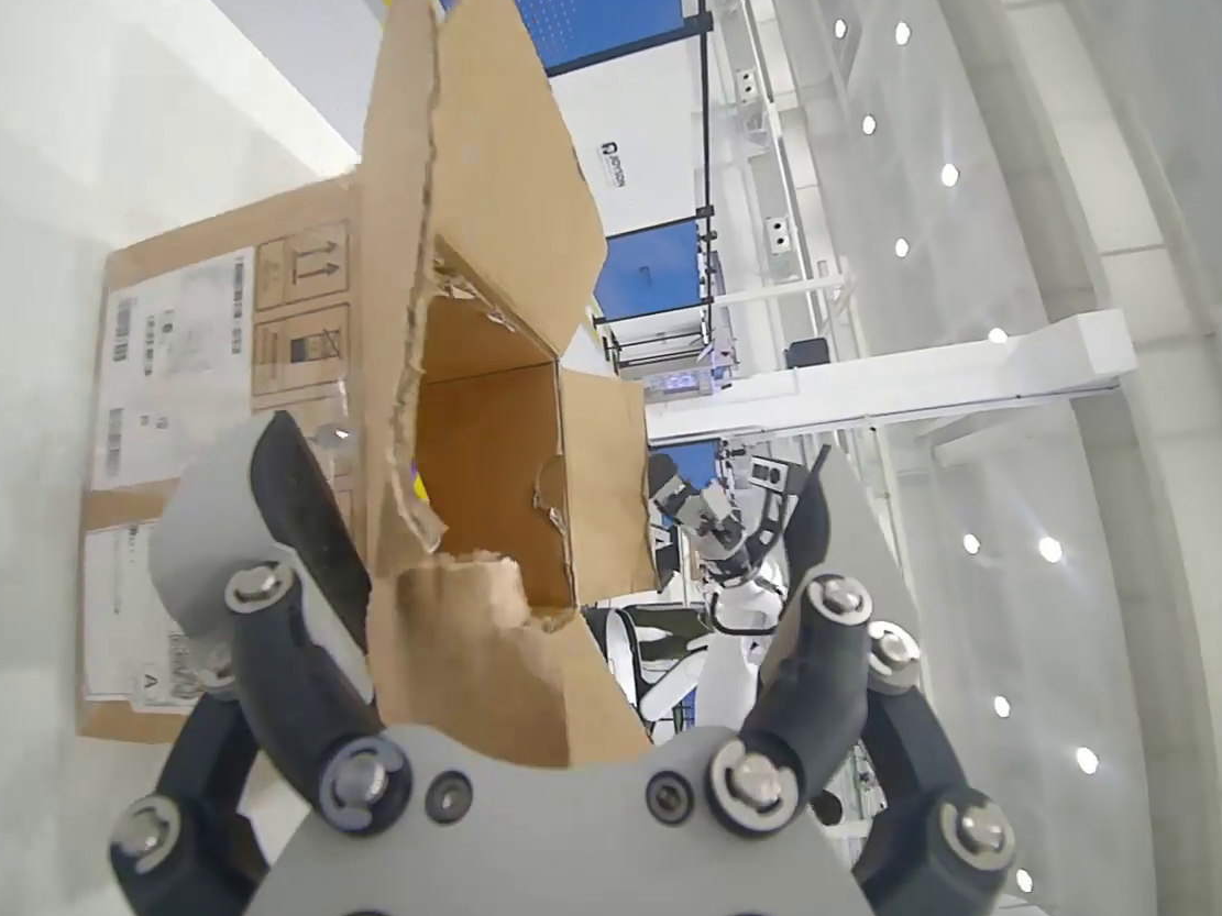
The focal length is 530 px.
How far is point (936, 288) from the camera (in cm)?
719.7
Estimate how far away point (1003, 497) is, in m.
6.87
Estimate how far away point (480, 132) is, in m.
0.29
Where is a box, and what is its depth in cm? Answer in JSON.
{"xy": [449, 216], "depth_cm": 29.2}
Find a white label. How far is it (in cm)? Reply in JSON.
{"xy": [176, 353], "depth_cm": 23.8}
